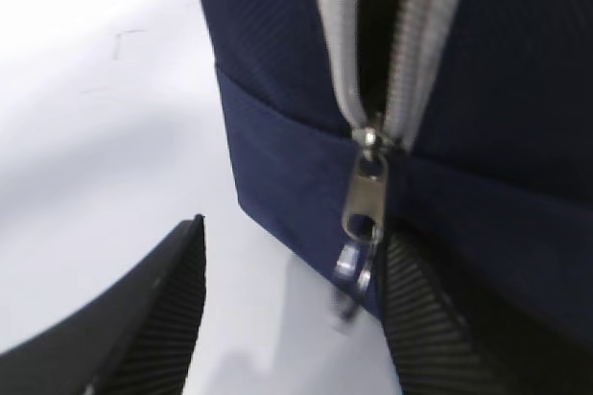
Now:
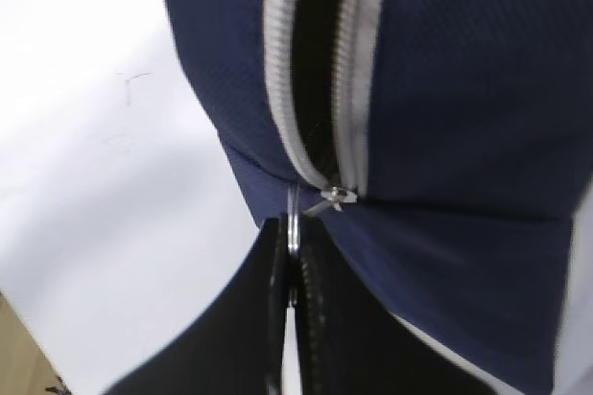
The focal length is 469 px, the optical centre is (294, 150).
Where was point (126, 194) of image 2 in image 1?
[96, 154]
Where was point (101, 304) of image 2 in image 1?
[43, 271]
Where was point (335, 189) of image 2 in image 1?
[372, 132]
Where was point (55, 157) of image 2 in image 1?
[24, 105]
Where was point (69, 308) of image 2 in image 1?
[5, 270]
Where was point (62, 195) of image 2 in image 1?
[24, 146]
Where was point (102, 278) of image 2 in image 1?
[50, 242]
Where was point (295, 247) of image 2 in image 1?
moved
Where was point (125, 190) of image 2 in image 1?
[96, 150]
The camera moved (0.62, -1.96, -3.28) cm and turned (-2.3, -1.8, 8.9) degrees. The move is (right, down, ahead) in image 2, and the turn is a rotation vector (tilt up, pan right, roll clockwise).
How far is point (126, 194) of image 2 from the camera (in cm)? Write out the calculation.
In image 1: (96, 154)
Lens distortion: small
Corrected for the turn = (96, 154) rotated by (2.3, 1.8, -8.9) degrees = (115, 164)
Shift in y = 164 − 194 = -30 px
Pixels from centre = 164 − 150 = 14 px
Depth = (focal length × move down − pixels from centre × move ahead) / shift = (469 × (-1.96) − 14 × (-3.28)) / (-30) = (-919.24 − (-45.92)) / (-30) = -873.32 / (-30) = 29.1 cm
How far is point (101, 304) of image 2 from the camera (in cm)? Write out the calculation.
In image 1: (43, 271)
Lens distortion: small
Corrected for the turn = (43, 271) rotated by (2.3, 1.8, -8.9) degrees = (84, 285)
Shift in y = 285 − 304 = -19 px
Pixels from centre = 285 − 150 = 135 px
Depth = (focal length × move down − pixels from centre × move ahead) / shift = (469 × (-1.96) − 135 × (-3.28)) / (-19) = (-919.24 − (-442.8)) / (-19) = -476.44 / (-19) = 25.1 cm
